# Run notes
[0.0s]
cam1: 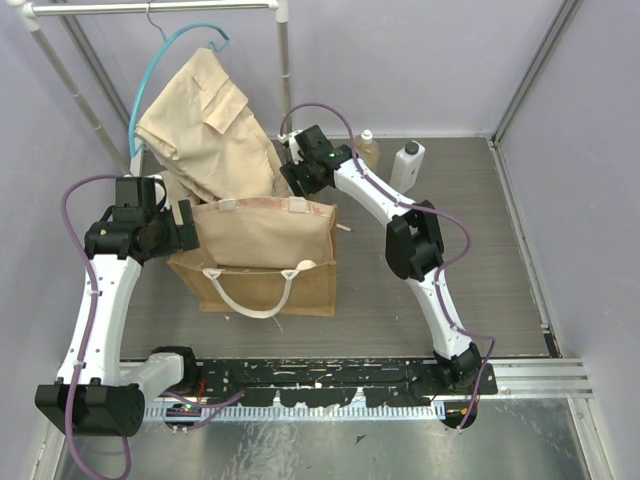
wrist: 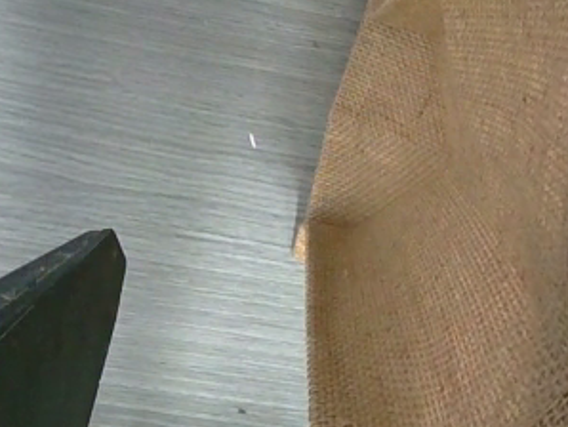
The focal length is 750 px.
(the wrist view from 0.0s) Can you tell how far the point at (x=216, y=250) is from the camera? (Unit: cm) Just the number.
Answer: 36.1
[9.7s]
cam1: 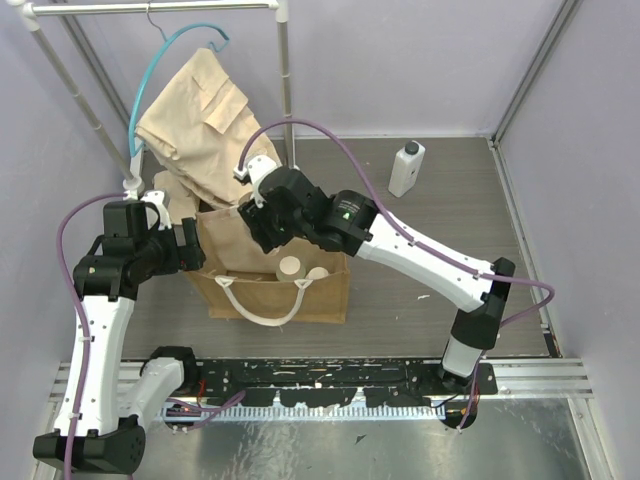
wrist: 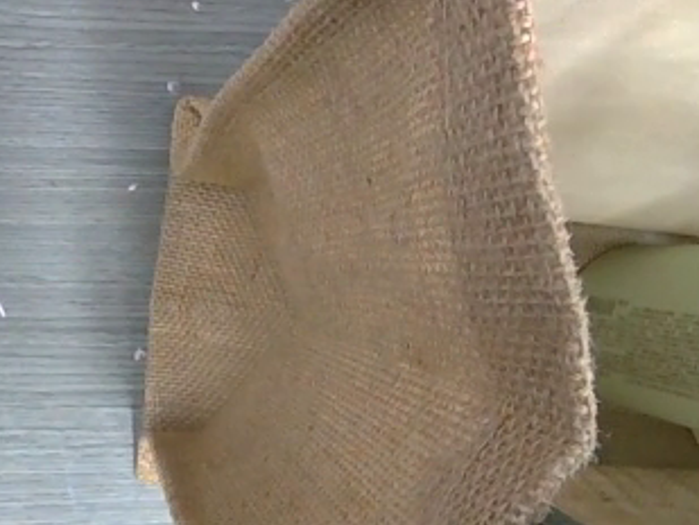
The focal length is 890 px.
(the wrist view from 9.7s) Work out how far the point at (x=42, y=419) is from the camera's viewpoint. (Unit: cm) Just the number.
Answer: 33.5
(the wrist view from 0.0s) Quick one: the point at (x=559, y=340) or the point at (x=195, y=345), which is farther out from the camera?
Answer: point at (x=195, y=345)
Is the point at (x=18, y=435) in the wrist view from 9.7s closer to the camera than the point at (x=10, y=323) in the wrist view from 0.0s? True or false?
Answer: false
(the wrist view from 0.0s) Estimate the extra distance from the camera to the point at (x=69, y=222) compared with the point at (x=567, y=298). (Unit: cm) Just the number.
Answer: 24.5
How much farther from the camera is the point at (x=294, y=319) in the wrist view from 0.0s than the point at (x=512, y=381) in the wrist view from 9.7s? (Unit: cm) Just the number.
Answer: 24.6
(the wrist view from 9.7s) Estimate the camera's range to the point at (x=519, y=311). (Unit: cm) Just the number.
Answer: 12.2
